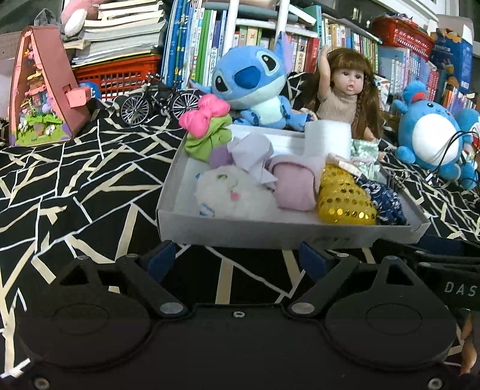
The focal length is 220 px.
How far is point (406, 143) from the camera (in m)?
0.45
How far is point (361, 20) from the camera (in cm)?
59.5
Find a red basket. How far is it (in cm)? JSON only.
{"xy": [117, 74], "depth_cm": 39.8}
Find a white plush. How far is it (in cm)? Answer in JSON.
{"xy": [228, 191], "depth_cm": 18.9}
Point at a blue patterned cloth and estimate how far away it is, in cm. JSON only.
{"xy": [384, 200], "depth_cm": 21.8}
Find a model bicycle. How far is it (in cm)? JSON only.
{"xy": [156, 101], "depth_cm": 42.1}
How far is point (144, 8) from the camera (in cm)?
34.1
